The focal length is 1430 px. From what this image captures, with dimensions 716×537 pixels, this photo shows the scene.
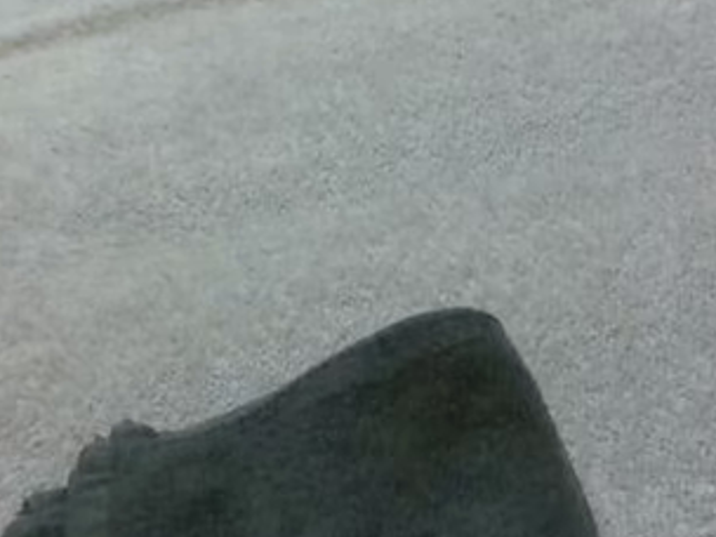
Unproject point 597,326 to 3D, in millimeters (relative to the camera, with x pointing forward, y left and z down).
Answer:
(391, -66, 16)

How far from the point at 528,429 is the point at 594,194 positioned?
112 mm

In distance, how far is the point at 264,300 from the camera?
0.408 m

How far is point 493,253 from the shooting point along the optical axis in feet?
1.354

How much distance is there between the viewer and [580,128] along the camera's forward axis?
43.8 cm

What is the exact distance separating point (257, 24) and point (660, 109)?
136mm

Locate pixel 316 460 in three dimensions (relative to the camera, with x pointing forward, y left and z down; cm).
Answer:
(34.1, 1.0, 4.6)

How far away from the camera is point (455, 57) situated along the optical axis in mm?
465

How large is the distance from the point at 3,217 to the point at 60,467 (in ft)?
0.332

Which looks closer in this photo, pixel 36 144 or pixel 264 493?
pixel 264 493

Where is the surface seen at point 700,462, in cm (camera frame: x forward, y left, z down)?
(35.2, -8.6, 4.9)

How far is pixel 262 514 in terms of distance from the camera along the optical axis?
0.333m

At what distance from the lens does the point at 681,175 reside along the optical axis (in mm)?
423

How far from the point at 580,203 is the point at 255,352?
0.346ft

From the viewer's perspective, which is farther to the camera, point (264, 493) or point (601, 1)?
point (601, 1)

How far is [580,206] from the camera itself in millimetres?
420

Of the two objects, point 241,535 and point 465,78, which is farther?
point 465,78

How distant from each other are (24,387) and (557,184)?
0.162 m

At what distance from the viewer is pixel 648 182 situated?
0.422 m

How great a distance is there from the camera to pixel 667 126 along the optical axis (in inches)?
17.09

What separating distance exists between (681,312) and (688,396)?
31 millimetres
